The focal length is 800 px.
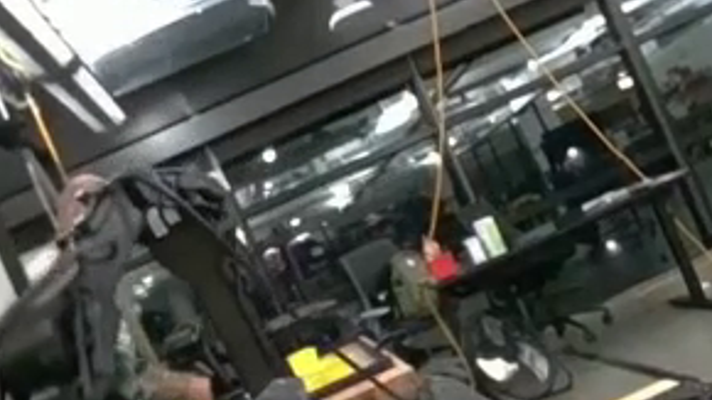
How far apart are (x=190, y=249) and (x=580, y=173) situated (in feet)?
14.057

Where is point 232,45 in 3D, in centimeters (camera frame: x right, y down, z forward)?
(-69.6, -85.0, 452.5)

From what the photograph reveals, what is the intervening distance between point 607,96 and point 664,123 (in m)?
0.356

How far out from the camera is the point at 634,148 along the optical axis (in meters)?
4.776

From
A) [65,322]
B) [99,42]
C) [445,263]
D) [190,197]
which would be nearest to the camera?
[65,322]

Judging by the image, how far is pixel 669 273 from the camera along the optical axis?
4.823m

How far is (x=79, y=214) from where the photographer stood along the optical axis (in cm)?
57.7

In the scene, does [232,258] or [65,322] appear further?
[232,258]

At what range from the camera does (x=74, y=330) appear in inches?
18.32

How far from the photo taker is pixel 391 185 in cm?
463.1

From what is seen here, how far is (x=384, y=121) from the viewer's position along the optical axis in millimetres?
4645

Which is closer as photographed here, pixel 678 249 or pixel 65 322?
pixel 65 322

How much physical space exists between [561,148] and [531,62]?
518 mm

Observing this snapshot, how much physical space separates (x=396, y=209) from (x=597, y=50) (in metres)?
1.479

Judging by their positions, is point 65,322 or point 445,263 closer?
point 65,322

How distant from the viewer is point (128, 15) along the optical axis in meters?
3.873

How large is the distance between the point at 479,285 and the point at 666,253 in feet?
3.874

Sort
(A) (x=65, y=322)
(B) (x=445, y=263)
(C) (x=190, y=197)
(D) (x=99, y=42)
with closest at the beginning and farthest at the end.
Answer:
(A) (x=65, y=322) → (C) (x=190, y=197) → (D) (x=99, y=42) → (B) (x=445, y=263)

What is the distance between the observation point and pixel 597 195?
4.738 metres

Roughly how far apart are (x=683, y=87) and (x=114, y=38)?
3.178 meters

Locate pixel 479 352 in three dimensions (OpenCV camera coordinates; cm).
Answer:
(65.6, 81.5, 425.7)

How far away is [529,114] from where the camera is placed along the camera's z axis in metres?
4.727

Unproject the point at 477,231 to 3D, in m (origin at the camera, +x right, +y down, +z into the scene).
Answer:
(0.677, 0.188, 4.572)
